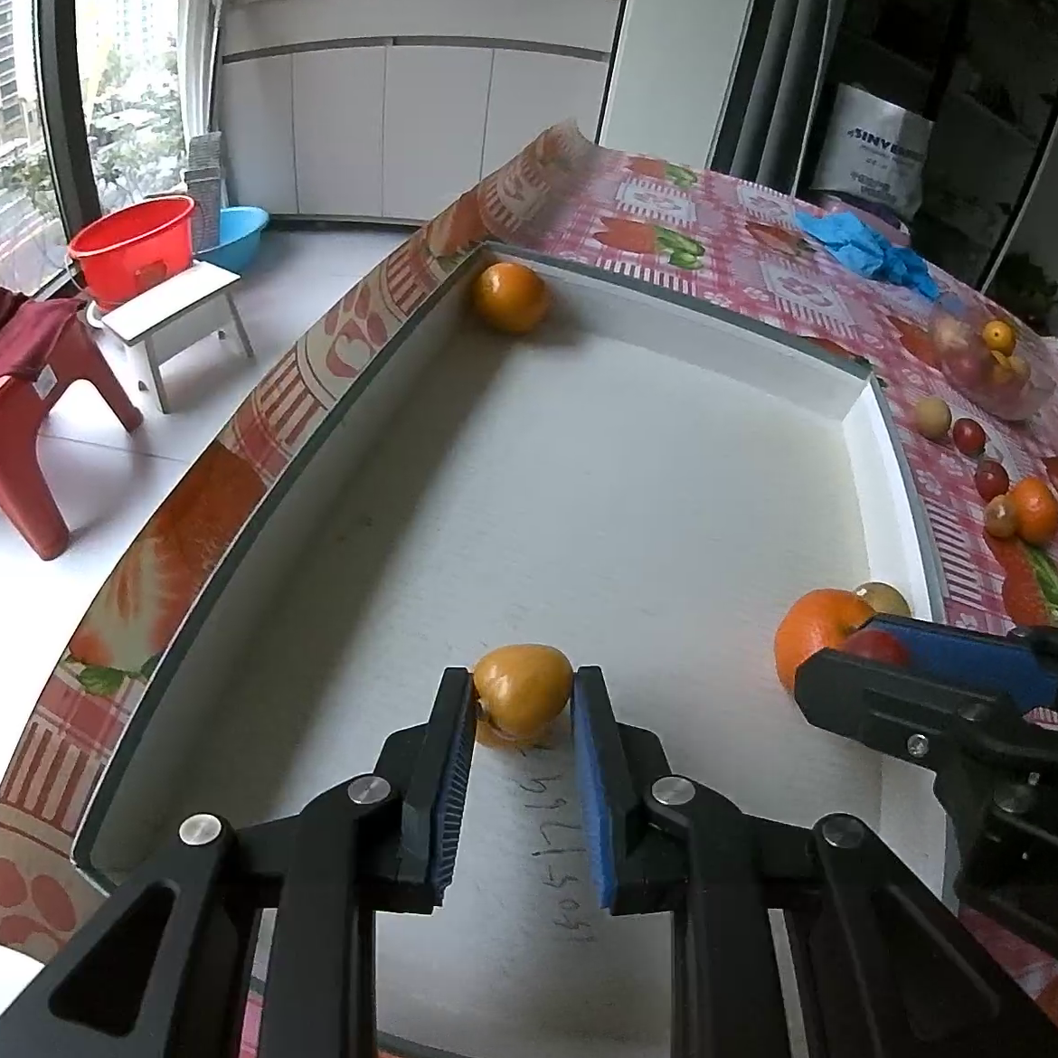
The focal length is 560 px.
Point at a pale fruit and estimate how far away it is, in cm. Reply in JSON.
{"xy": [525, 683], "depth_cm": 11.2}
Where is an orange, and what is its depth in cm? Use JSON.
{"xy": [510, 296], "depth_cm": 23.6}
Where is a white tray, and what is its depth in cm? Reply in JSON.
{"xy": [626, 487], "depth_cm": 20.5}
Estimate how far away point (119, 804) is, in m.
0.09
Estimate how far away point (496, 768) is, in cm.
13.8
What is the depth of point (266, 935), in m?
0.10
